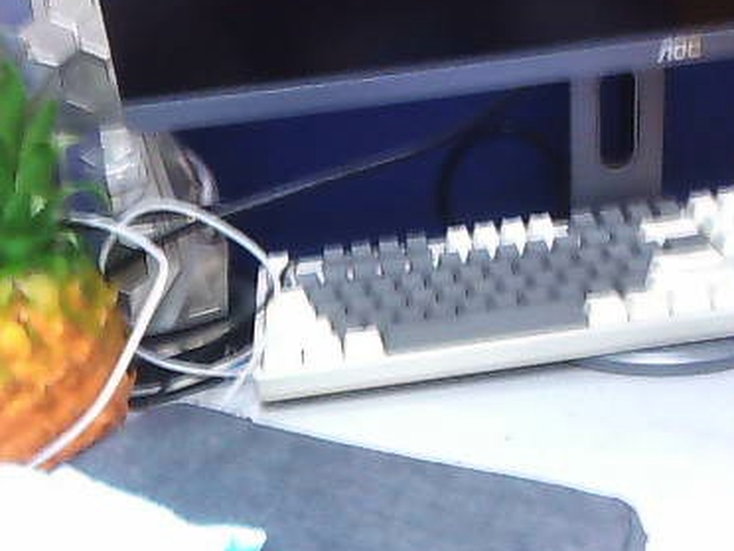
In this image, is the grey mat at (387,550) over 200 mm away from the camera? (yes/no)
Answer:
yes
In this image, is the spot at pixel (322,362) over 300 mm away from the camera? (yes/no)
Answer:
yes
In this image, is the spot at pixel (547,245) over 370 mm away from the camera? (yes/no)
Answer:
yes
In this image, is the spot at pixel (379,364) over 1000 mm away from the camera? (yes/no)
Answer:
no
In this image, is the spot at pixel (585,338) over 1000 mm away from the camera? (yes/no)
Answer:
no
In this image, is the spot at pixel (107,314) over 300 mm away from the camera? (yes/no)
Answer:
yes
